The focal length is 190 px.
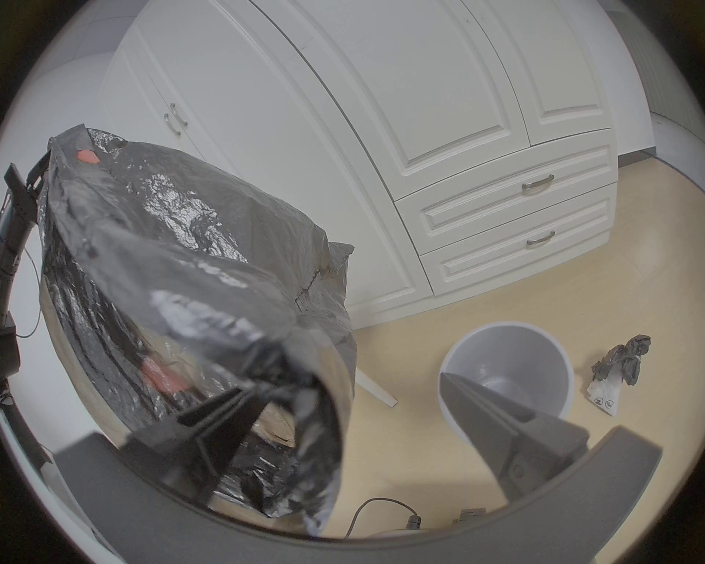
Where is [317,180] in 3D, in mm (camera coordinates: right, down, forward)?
(-90, -262, 451)

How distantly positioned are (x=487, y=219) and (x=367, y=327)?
62.0 cm

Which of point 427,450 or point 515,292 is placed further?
point 515,292

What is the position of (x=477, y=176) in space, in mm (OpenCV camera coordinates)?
(307, -261, 378)

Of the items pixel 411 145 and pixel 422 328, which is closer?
pixel 411 145

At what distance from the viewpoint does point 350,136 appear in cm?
37.3

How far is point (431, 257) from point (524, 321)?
36.4 cm

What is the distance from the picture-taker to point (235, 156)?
41.8cm

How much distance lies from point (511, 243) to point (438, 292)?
28.9 centimetres

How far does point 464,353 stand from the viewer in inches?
13.03

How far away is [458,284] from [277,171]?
0.66m

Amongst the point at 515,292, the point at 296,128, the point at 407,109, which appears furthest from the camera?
the point at 515,292

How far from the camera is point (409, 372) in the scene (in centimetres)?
57.6

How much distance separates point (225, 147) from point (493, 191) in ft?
2.41

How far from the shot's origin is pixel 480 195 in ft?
1.34

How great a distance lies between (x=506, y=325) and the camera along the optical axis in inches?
11.49

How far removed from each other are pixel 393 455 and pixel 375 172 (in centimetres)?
74.3

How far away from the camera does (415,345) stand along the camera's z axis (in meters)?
0.64

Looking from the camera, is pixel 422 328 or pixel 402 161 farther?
pixel 422 328

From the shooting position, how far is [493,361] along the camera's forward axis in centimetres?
35.6

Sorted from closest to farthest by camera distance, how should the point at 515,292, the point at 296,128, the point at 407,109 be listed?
1. the point at 407,109
2. the point at 296,128
3. the point at 515,292

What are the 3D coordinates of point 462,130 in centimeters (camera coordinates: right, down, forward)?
(24.8, -34.4, 32.1)

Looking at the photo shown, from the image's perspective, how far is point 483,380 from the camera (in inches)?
15.51
